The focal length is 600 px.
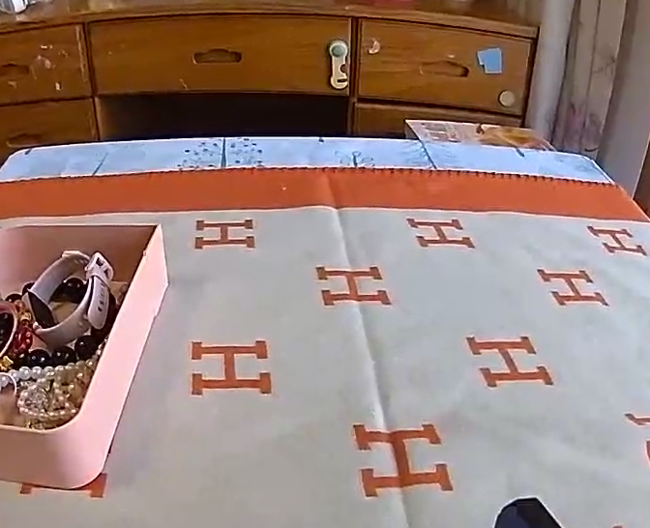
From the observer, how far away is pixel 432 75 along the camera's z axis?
106.7 cm

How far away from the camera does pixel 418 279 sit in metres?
0.426

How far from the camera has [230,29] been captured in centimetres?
102.1

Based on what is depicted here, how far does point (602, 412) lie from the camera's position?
0.328 meters

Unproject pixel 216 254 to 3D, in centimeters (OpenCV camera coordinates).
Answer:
(-8.0, -0.7, 43.7)

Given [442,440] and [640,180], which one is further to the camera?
[640,180]

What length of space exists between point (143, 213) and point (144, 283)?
0.154m

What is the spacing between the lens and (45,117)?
43.16 inches

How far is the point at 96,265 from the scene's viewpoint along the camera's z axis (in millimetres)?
350

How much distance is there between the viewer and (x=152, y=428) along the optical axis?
11.78 inches

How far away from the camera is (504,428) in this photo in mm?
315

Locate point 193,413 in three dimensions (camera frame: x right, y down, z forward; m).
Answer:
(-0.071, 0.081, 0.311)

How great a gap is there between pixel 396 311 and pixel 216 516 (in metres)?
0.188

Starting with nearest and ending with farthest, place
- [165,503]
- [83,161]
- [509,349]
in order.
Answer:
[165,503] → [509,349] → [83,161]

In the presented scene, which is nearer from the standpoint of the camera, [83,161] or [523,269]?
[523,269]

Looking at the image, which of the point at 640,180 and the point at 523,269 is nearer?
the point at 523,269

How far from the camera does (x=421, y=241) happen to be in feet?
1.540

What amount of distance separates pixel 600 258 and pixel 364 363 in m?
0.254

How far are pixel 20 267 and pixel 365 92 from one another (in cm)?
82.7

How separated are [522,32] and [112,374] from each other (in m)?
0.997

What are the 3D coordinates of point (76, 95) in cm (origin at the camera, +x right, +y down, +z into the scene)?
(-47.6, -34.6, 107.3)

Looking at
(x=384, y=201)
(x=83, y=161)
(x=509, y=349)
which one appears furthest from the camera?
(x=83, y=161)

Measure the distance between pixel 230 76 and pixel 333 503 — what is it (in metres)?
0.943
